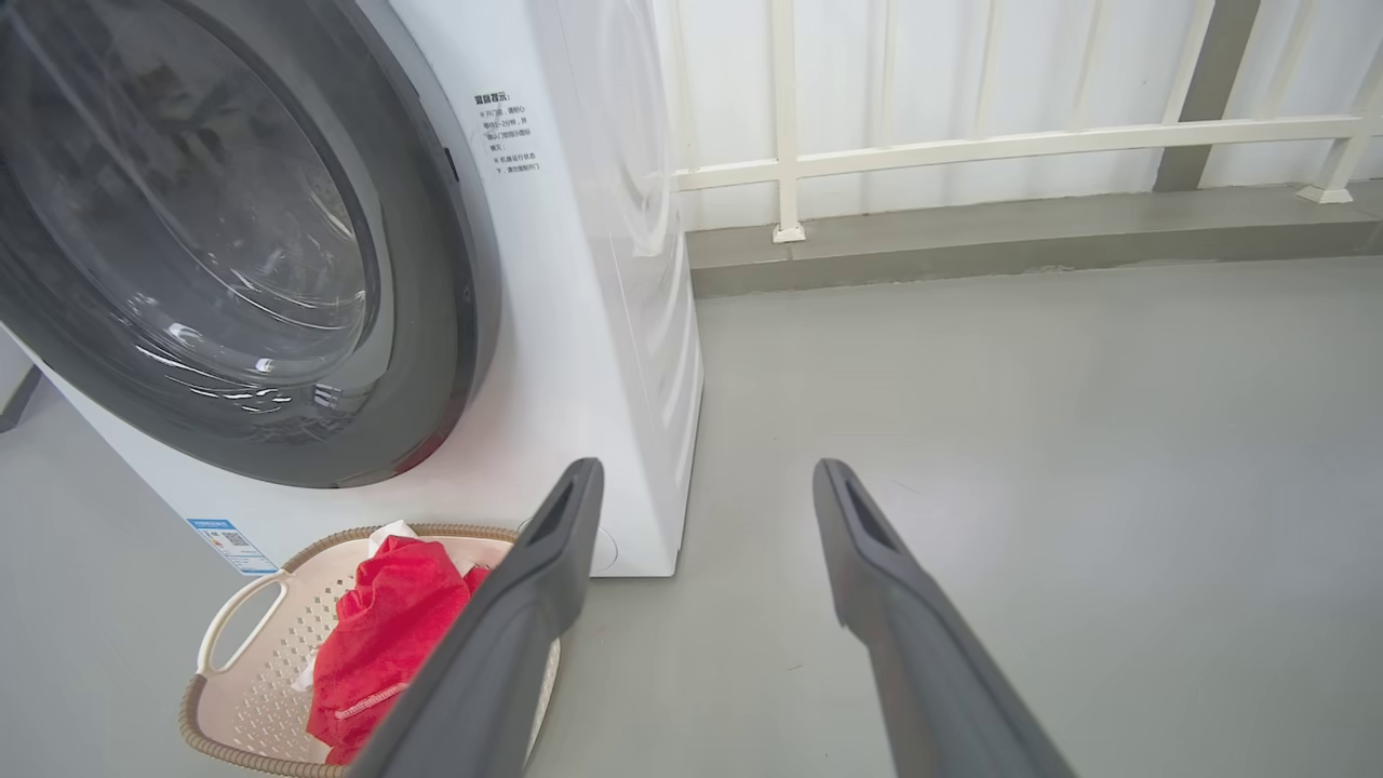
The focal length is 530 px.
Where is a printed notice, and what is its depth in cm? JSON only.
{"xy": [218, 531], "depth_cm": 66.4}
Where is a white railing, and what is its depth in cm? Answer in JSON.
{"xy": [737, 174], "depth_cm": 125.9}
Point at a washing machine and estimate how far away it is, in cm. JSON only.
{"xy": [348, 282], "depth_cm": 45.5}
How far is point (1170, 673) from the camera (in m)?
0.49
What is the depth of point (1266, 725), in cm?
43.9
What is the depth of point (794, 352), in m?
1.06
